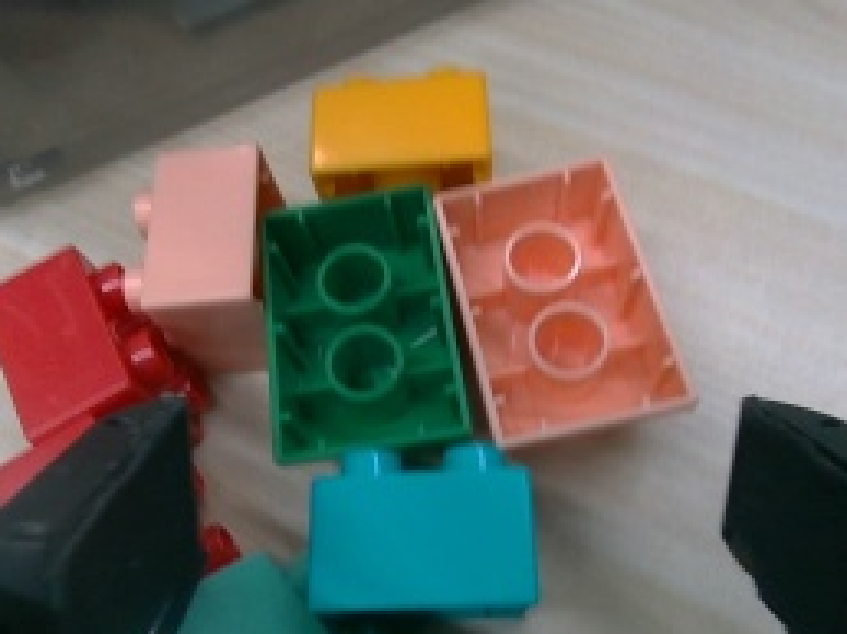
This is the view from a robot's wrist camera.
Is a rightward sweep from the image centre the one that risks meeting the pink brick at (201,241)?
no
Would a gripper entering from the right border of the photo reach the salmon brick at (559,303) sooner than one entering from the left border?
yes
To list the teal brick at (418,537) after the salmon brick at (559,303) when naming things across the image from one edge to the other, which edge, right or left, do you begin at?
right
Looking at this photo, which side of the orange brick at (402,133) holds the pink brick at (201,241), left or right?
left
